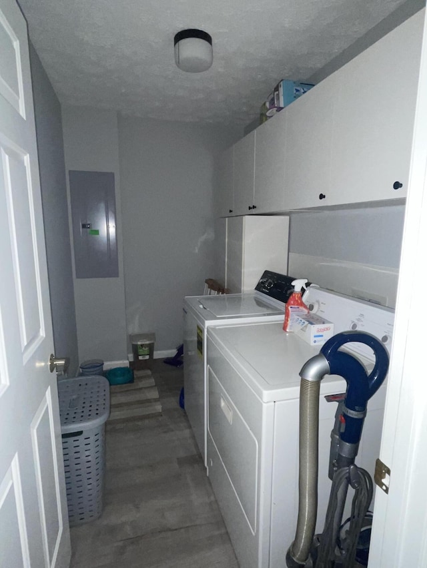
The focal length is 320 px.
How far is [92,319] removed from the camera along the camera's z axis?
3.14 metres

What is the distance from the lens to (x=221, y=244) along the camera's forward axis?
3047 millimetres

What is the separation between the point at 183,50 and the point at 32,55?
3.03 ft

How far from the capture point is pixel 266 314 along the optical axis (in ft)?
6.19

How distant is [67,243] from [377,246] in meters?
2.47

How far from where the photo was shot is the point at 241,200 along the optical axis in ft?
8.23

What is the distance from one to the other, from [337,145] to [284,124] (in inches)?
21.7

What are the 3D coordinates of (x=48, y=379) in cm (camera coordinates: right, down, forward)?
(-60, 35, 114)

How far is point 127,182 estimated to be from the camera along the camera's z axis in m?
3.18

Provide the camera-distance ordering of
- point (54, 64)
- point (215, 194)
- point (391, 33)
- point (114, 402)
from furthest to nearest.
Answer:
point (215, 194), point (114, 402), point (54, 64), point (391, 33)

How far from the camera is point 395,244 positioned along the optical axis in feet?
4.88

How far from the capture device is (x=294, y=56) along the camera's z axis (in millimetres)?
1950

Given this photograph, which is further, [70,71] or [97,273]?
[97,273]

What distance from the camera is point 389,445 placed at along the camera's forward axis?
2.11ft

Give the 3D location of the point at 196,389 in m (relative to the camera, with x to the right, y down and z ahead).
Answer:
(-0.11, 0.67, 2.01)

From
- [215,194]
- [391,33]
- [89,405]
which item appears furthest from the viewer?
[215,194]

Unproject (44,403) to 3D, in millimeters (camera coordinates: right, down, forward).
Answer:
(-586, 416, 1093)

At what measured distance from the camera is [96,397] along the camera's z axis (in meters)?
1.70

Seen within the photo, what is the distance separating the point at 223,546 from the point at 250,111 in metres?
3.18

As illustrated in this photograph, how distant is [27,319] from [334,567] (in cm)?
132

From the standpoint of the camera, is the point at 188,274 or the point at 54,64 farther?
the point at 188,274

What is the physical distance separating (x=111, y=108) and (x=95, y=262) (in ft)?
4.62

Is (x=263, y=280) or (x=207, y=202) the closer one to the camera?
(x=263, y=280)
